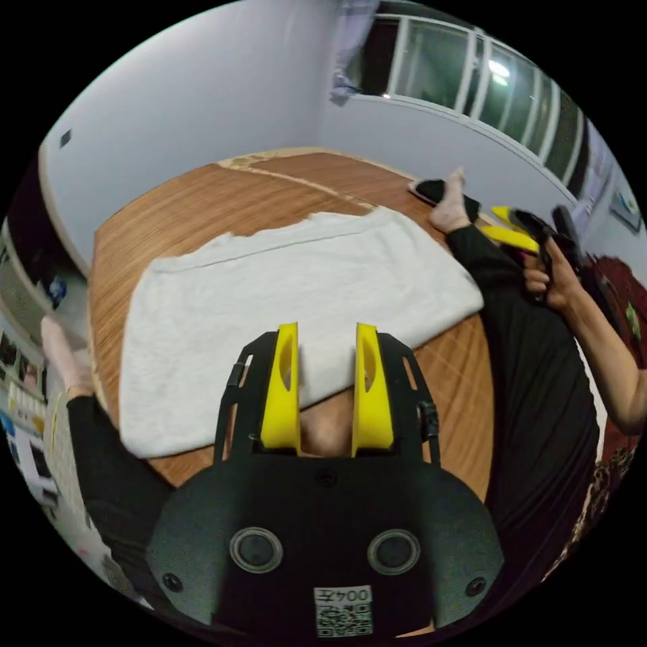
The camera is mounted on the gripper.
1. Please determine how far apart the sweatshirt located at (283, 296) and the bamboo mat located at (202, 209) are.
Looks like 487 millimeters.
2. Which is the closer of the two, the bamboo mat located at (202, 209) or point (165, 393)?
Looks like point (165, 393).
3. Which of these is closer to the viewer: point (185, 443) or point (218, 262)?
Should be point (185, 443).
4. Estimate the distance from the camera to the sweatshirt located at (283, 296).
Roughly 275 millimeters from the viewpoint.
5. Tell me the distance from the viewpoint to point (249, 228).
It's roughly 387 millimeters from the lens.
